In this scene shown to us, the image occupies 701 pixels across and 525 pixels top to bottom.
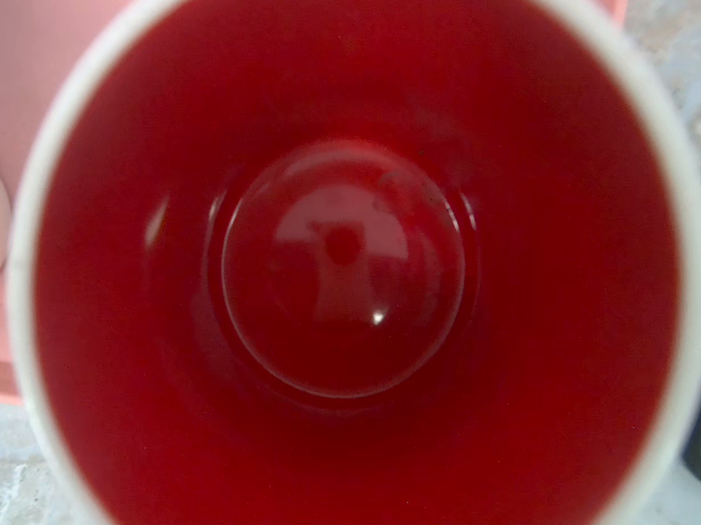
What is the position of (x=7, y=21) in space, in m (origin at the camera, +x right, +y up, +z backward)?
(-0.113, 0.074, -0.119)

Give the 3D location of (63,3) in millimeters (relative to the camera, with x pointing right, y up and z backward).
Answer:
(-93, 79, -119)

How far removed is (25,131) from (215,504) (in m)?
0.132

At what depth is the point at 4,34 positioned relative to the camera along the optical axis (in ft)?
0.390

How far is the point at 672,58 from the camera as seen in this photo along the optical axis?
128mm

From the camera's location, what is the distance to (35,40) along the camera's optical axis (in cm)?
11.9

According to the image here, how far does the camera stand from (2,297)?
0.124 metres

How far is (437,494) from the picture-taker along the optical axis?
0.068m

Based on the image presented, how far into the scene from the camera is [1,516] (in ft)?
0.430

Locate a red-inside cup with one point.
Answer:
(344, 269)

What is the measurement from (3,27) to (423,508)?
0.178 meters

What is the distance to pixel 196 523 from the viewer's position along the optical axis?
5.4 cm

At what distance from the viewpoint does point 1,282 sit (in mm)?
124
